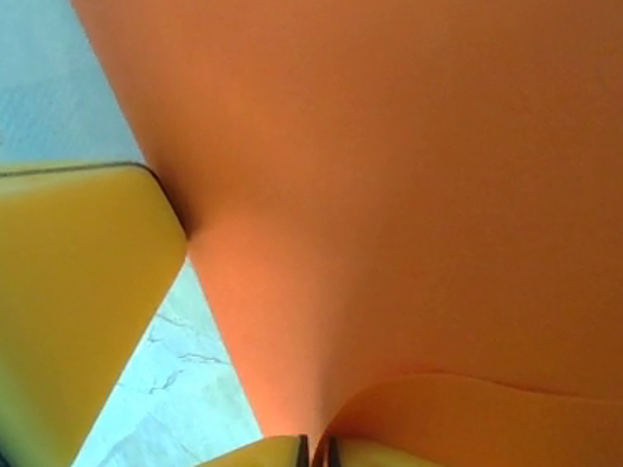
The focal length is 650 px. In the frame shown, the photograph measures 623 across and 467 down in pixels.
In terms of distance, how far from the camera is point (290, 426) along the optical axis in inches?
4.05

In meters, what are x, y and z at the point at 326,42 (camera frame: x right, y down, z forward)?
(0.001, -0.019, 0.063)

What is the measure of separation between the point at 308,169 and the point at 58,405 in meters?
0.037

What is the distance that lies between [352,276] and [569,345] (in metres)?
0.026

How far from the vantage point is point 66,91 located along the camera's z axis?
0.353 feet

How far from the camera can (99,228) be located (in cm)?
7.9

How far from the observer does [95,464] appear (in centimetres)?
20.3

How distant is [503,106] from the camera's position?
52 millimetres

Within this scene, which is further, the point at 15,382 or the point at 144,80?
the point at 144,80

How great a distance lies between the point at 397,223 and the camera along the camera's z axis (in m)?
0.066

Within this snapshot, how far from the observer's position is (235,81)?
75 millimetres

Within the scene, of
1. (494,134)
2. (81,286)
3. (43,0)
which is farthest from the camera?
(43,0)

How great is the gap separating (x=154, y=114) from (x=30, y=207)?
2.6 cm

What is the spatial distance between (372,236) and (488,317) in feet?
0.049

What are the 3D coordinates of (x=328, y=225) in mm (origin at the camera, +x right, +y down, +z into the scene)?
(2, -1, 74)

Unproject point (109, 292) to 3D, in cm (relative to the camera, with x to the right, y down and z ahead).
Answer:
(-2.4, 0.7, 7.9)

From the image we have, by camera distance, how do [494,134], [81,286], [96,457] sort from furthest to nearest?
[96,457] > [81,286] > [494,134]

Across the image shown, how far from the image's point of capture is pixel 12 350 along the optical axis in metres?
0.066

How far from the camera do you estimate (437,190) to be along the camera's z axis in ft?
0.199

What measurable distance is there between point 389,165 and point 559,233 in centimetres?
1.8

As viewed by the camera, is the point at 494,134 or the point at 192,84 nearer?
the point at 494,134

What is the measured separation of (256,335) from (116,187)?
0.102ft

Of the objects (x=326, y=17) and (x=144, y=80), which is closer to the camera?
(x=326, y=17)
